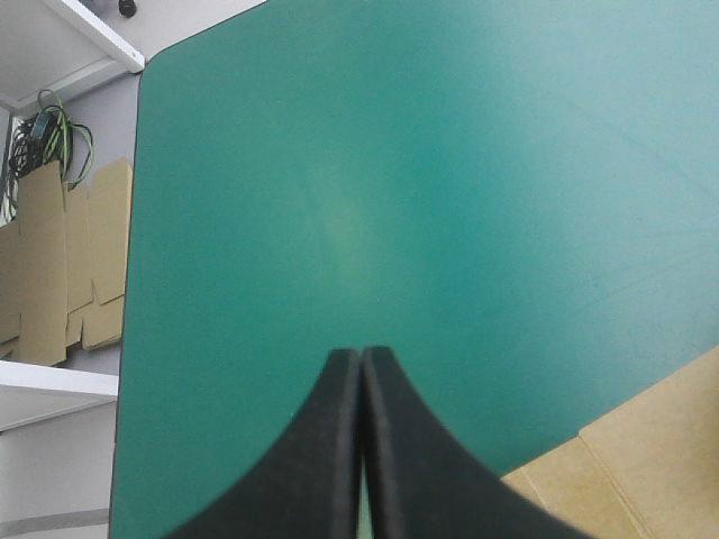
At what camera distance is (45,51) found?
202.3 cm

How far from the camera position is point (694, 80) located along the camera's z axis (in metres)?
0.336

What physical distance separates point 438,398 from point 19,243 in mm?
2238

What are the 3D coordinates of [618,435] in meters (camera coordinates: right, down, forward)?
(0.131, 0.097, 0.282)

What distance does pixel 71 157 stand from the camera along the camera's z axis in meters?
2.145

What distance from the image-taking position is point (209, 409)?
1.330ft

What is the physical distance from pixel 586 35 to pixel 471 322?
0.689 feet

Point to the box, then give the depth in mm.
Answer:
(640, 460), 275 mm

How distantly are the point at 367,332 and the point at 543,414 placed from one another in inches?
4.69

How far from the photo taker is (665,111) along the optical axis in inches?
13.31

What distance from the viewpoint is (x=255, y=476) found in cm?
7.2

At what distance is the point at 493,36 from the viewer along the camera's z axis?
1.341 feet

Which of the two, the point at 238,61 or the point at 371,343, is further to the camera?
the point at 238,61

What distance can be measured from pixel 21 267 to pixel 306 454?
92.47 inches

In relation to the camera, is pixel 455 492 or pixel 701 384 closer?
pixel 455 492

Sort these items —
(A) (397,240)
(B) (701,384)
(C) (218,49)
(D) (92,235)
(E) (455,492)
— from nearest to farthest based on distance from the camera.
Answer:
(E) (455,492) < (B) (701,384) < (A) (397,240) < (C) (218,49) < (D) (92,235)

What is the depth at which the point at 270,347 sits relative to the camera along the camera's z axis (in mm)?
401

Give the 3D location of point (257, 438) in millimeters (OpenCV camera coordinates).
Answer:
(-67, 134, 381)
